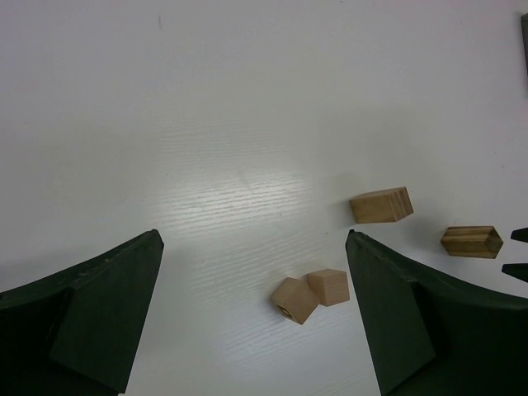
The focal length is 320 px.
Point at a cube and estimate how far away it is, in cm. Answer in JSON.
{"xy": [328, 284], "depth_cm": 31.8}
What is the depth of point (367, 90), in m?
0.406
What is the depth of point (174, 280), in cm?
28.2
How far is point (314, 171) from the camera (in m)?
0.359
